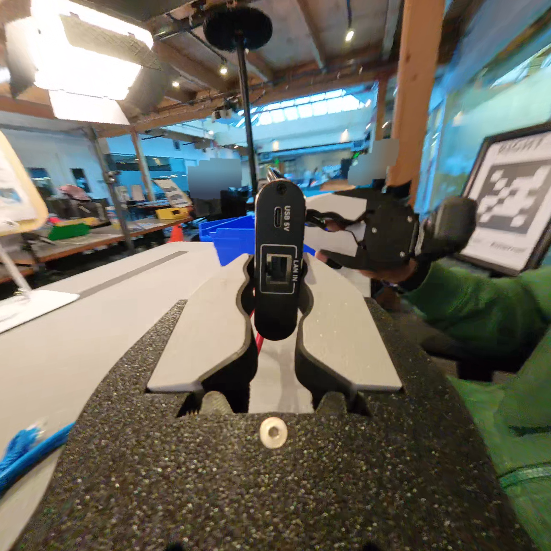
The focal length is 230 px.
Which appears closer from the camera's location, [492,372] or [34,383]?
[34,383]

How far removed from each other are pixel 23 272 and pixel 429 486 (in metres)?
1.953

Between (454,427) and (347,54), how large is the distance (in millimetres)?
6894

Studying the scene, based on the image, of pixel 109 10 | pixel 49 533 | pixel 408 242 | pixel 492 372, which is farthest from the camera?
pixel 109 10

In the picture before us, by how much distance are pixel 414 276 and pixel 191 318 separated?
321mm

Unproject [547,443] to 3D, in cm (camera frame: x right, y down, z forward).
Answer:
(22.4, 13.9, 19.0)

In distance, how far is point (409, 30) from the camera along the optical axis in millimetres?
1280

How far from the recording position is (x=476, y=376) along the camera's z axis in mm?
424

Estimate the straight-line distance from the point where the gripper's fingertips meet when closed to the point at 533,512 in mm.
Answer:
268

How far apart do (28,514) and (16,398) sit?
0.502ft

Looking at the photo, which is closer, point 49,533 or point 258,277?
point 49,533

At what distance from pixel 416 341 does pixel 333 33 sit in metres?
5.918

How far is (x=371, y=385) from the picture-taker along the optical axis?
0.063 meters

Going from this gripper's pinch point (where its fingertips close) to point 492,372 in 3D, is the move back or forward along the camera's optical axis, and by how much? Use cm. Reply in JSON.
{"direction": "forward", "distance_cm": 26.7}

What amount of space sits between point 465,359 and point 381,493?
0.477 meters

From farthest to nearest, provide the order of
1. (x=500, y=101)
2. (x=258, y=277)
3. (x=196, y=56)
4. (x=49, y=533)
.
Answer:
(x=196, y=56) > (x=500, y=101) > (x=258, y=277) > (x=49, y=533)

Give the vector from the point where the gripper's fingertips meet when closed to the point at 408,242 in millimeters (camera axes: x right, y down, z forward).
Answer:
(150, -27, 117)

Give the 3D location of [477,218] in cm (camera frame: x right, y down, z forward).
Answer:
(51.0, -14.4, 58.3)

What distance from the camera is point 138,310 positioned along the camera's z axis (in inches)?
16.68

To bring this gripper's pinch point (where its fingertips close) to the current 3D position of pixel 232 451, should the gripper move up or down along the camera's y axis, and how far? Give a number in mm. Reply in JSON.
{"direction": "down", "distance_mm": 46}

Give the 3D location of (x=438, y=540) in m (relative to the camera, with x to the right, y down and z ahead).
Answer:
(0.026, 0.042, 0.037)

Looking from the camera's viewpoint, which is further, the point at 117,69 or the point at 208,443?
the point at 117,69

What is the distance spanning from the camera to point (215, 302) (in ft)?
0.298

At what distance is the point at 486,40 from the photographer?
3.231m

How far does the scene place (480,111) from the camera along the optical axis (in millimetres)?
3374

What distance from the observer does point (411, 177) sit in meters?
1.513

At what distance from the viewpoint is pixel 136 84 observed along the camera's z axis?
662 millimetres
